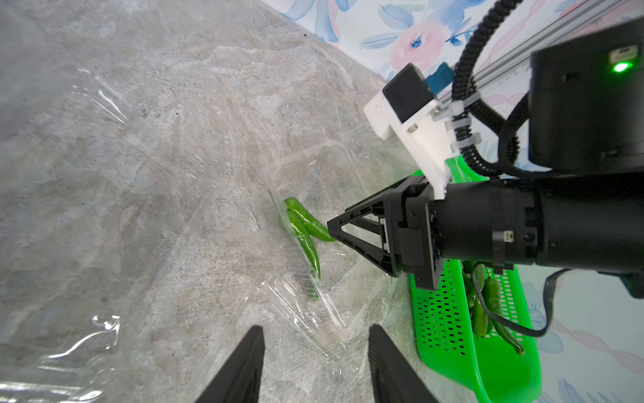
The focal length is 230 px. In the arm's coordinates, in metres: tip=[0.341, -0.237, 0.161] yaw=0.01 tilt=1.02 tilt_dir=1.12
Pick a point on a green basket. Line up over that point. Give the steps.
Green basket: at (466, 363)
Spot straight below the gripper: (220, 319)
Gap right in the image ≈ 0.274 m
Gap up in the image ≈ -0.050 m
Image right, in the arm's axes = (cos(yaw), sin(yaw)) = (cos(0.01), sin(0.01)) = (1.000, 0.010)
Image up, in the arm's axes = (-sin(yaw), cos(yaw)) = (-0.010, 1.000)
Move = gap right × image right + gap up × image up = 0.274 × (1.000, 0.010) + (-0.050) × (-0.010, 1.000) = (0.275, -0.047) m
New position = tip + move = (0.341, -0.237) + (0.275, -0.047) = (0.616, -0.284) m
Distance to move = √(0.275² + (-0.047)²) = 0.279 m
Lined up to begin with (within 0.02 m)? 0.279 ≥ 0.02, so no
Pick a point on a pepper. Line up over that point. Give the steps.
Pepper: at (314, 225)
Spot straight below the gripper: (220, 319)
Gap right in the image ≈ 0.085 m
Gap up in the image ≈ 0.092 m
Image right, in the arm's axes = (cos(yaw), sin(yaw)) = (cos(0.01), sin(0.01)) = (1.000, 0.010)
Image up, in the arm's axes = (-sin(yaw), cos(yaw)) = (-0.010, 1.000)
Move = gap right × image right + gap up × image up = 0.085 × (1.000, 0.010) + 0.092 × (-0.010, 1.000) = (0.084, 0.093) m
New position = tip + move = (0.341, -0.237) + (0.084, 0.093) = (0.425, -0.144) m
Distance to move = √(0.084² + 0.093²) = 0.125 m
Lined up to begin with (within 0.02 m)? 0.125 ≥ 0.02, so no
